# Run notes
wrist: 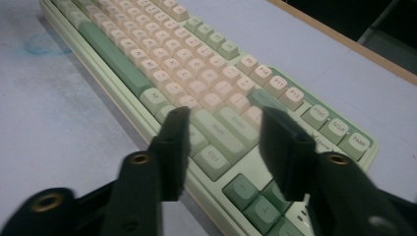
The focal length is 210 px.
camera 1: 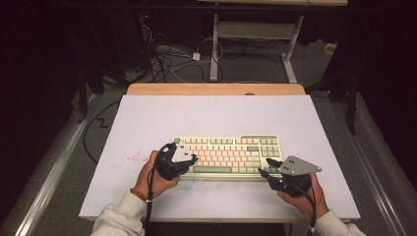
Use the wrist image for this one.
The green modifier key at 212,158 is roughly 0.023 m across.
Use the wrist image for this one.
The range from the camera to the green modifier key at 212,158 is 0.150 m.
